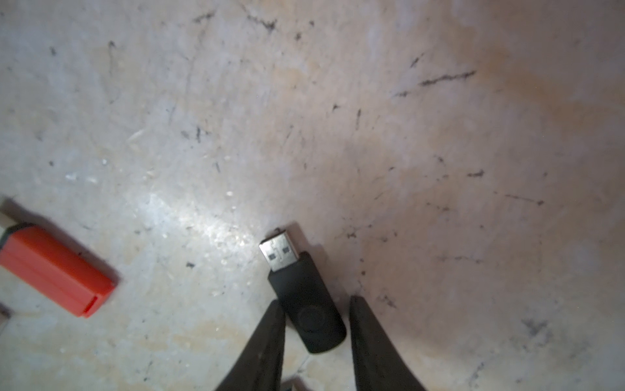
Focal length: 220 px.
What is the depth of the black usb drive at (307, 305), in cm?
9.1
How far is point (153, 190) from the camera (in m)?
0.086
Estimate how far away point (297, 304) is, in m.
0.089
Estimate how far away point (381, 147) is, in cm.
8.2
